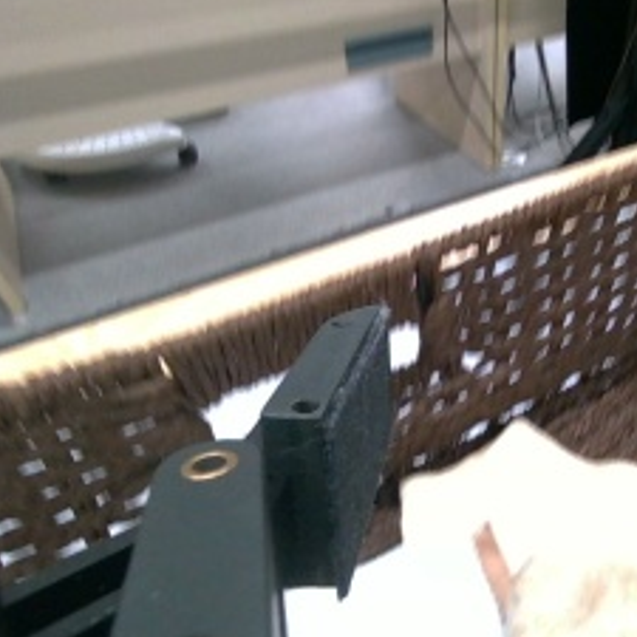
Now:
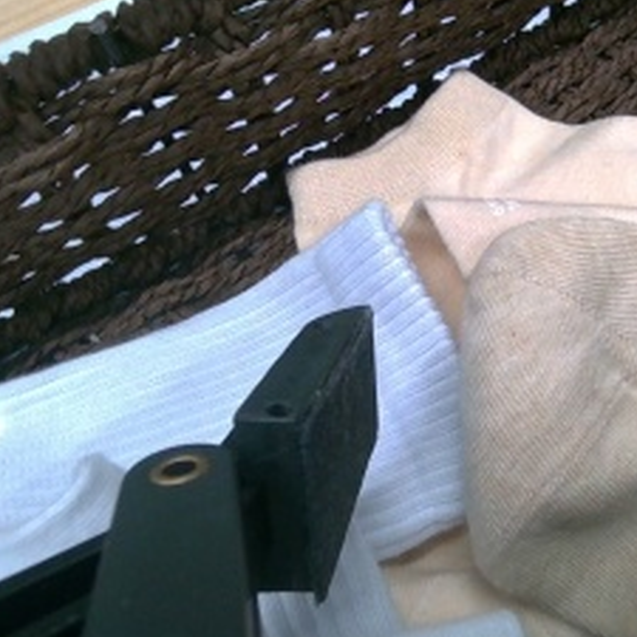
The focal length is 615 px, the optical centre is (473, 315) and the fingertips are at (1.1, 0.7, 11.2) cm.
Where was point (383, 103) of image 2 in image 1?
[465, 435]
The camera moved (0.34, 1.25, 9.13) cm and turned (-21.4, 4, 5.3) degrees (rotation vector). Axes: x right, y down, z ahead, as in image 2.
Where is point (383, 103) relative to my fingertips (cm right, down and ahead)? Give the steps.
Same point in image 1: (465, 435)
Lens distortion: small
Corrected for the turn = (465, 435) rotated by (21.4, -4, -5.3) degrees = (422, 205)
Shift in y = 205 - 103 = 102 px
Pixels from centre = 205 - 315 = -110 px
Depth = (focal length * move down - pixels from centre * move ahead) / shift = (615 * 1.25 - (-110) * 9.13) / 102 = (768.75 - (-1004.3)) / 102 = 1773.05 / 102 = 17.4 cm
Right of the camera = (x - centre x) * depth / focal length = (383 - 473) * 17.4 / 615 = -2.5 cm
Down from the camera = (y - centre y) * depth / focal length = (103 - 315) * 17.4 / 615 = -6.0 cm
From the fingertips = (right, down, depth) - fingertips = (-2.5, -6.0, 17.4) - (1.1, 0.7, 11.2) = (-3.6, -6.7, 6.2) cm
Between the fingers? no
